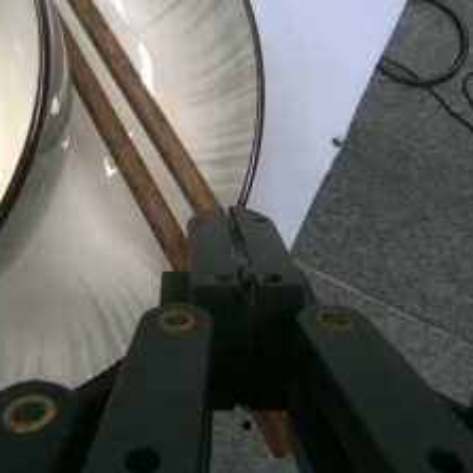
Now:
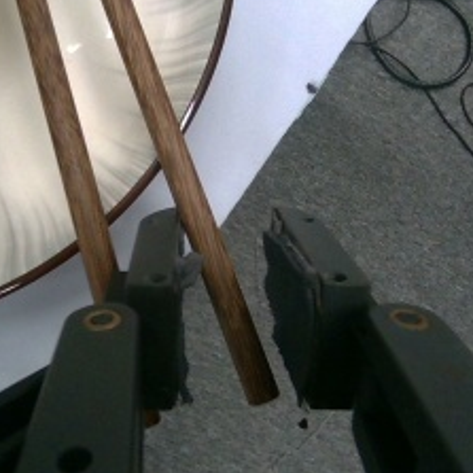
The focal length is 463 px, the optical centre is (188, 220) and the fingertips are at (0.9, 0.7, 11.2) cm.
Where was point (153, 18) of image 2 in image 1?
[187, 109]
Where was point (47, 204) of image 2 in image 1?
[128, 286]
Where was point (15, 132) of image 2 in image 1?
[89, 225]
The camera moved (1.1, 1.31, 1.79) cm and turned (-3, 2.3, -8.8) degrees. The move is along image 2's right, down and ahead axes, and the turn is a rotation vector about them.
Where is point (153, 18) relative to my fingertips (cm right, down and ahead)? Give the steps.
Match in image 1: (187, 109)
Lens distortion: small
With the camera's turn undone = (187, 109) rotated by (3, -2.3, 8.8) degrees = (187, 83)
Disparity in y = 83 - 18 = 65 px
Pixels from centre = 83 - 220 = -137 px
Depth = (focal length × move down - pixels from centre × move ahead) / disparity = (463 × 1.31 - (-137) × 1.79) / 65 = (606.53 - (-245.23)) / 65 = 851.76 / 65 = 13.1 cm
Right of the camera = (x - centre x) × depth / focal length = (153 - 188) × 13.1 / 463 = -1.0 cm
Down from the camera = (y - centre y) × depth / focal length = (18 - 220) × 13.1 / 463 = -5.7 cm
From the fingertips = (right, down, depth) - fingertips = (-1.0, -5.7, 13.1) - (0.9, 0.7, 11.2) = (-1.9, -6.4, 1.9) cm
If I closed now, would that point be between the fingertips? no
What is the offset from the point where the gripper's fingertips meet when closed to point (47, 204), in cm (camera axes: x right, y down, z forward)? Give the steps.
Match in image 1: (128, 286)
Lens distortion: small
With the camera's turn undone = (128, 286) rotated by (3, -2.3, 8.8) degrees = (102, 250)
Disparity in x = 102 - 47 = 55 px
Pixels from centre = 102 - 188 = -86 px
Depth = (focal length × move right - pixels from centre × move ahead) / disparity = (463 × 1.1 - (-86) × 1.79) / 55 = (509.3 - (-153.94)) / 55 = 663.24 / 55 = 12.1 cm
Right of the camera = (x - centre x) × depth / focal length = (47 - 188) × 12.1 / 463 = -3.7 cm
Down from the camera = (y - centre y) × depth / focal length = (204 - 220) × 12.1 / 463 = -0.4 cm
From the fingertips = (right, down, depth) - fingertips = (-3.7, -0.4, 12.1) - (0.9, 0.7, 11.2) = (-4.6, -1.1, 0.9) cm
If I closed now, would that point be between the fingertips? maybe
